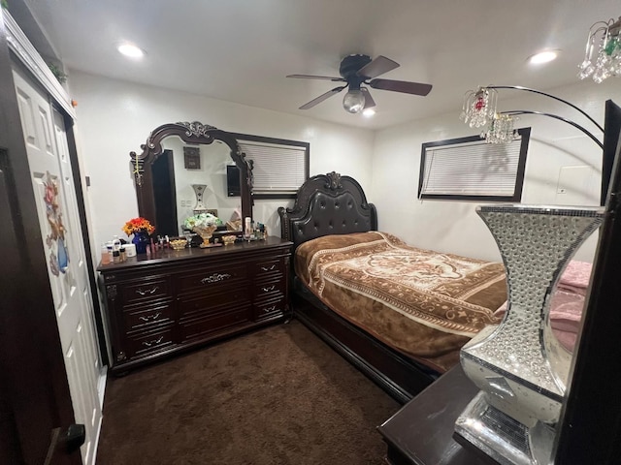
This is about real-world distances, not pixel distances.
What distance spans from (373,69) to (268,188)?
1.78 metres

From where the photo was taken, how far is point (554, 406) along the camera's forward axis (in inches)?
21.1

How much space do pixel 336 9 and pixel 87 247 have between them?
7.36 ft

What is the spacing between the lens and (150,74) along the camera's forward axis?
201 cm

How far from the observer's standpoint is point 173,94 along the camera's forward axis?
92.7 inches

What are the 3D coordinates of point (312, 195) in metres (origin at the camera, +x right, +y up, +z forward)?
(0.03, 0.47, 3.21)

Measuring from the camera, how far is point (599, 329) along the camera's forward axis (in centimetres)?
30

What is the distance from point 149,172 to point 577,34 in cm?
317

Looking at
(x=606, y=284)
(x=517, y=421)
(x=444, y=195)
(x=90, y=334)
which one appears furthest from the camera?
(x=444, y=195)

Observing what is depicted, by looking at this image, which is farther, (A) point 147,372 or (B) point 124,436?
(A) point 147,372

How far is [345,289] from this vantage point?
2174mm

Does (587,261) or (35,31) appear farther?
(587,261)

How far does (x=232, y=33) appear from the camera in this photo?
1.48 meters

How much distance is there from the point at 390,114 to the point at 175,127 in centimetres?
235

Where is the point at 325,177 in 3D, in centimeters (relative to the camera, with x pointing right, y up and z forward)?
(20, 72, 335)

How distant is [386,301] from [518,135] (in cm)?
217

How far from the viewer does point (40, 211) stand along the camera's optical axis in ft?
3.29

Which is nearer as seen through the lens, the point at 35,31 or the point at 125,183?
the point at 35,31

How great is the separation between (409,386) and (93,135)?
10.1ft

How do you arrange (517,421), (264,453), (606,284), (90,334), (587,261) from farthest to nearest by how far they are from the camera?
(587,261) → (90,334) → (264,453) → (517,421) → (606,284)

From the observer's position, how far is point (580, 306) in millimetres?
1418

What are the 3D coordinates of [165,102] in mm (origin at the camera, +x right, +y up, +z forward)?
(-1333, 1199, 2326)

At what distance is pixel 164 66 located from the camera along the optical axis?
1886 mm
